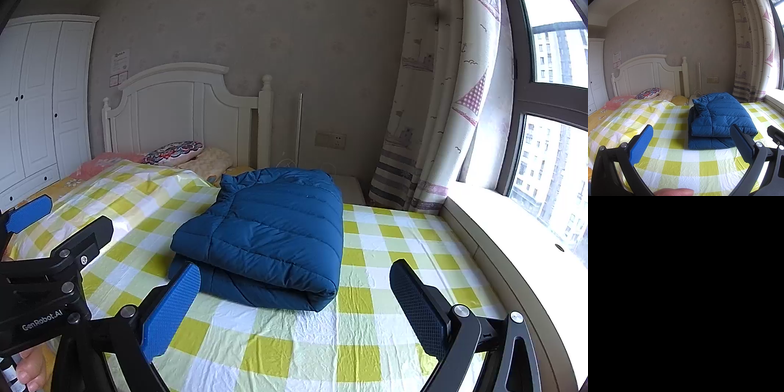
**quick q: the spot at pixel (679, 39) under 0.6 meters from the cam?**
no

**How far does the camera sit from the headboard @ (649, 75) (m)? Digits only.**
1.39

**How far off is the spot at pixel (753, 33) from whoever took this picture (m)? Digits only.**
0.57

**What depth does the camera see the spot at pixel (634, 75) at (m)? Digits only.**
1.42

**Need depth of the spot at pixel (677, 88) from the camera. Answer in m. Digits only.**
1.39

